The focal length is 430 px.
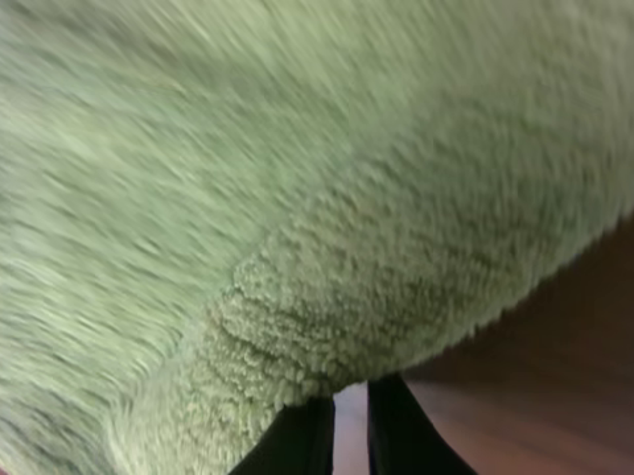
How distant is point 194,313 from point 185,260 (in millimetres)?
13

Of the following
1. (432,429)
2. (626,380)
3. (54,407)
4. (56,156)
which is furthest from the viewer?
(54,407)

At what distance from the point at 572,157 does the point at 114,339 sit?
0.116 metres

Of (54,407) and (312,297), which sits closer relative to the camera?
(312,297)

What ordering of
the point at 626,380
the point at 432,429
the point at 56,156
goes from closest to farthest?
the point at 432,429
the point at 626,380
the point at 56,156

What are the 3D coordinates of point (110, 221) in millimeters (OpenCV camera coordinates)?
(-49, -4, 106)

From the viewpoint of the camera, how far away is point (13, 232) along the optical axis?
0.378 ft

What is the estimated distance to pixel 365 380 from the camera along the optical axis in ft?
0.324

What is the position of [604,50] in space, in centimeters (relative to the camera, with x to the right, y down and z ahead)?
(4.7, -3.1, 6.6)

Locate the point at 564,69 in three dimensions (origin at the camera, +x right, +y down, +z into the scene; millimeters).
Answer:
(42, -28, 69)

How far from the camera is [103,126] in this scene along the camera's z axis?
0.100 m

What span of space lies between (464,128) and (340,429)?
77 millimetres

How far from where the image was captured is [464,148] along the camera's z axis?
0.077m

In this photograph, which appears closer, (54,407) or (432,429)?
(432,429)

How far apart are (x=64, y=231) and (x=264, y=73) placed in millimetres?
67

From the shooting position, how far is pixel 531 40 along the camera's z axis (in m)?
0.069

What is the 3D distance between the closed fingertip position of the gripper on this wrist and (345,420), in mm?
14

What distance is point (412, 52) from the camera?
2.95 inches

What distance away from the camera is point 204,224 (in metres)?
0.099

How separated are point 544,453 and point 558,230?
5.3cm

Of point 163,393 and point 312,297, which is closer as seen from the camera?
point 312,297

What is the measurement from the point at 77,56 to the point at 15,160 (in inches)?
1.29

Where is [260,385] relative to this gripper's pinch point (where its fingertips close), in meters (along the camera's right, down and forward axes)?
(-0.019, 0.000, 0.006)

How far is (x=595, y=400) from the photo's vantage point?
0.282 ft

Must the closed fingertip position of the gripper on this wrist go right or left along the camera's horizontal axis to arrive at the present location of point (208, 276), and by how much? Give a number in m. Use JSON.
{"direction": "left", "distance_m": 0.031}

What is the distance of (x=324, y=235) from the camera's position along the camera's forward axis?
89 mm

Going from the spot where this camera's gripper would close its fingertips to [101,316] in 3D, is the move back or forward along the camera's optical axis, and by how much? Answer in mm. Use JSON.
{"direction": "forward", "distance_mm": 20}
